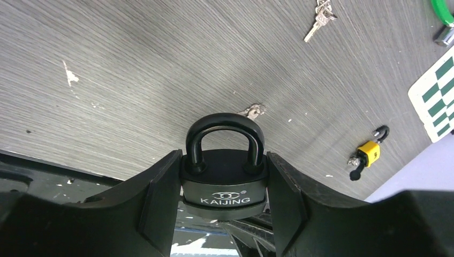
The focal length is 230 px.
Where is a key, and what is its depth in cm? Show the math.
Position in the image: (322, 20)
Edges: (304, 39), (324, 15)
Size in the image = sqrt((324 - 304)^2 + (39 - 15)^2) = 31 px
Actual size: about 3.4 cm
Distance from the camera = focal length * actual size / size in the image = 230 * 3.4 / 31 = 25.2 cm
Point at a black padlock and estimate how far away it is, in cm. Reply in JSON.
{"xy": [222, 173], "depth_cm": 13.2}
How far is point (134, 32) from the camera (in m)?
0.20
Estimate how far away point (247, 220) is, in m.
0.20
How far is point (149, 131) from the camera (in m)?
0.27
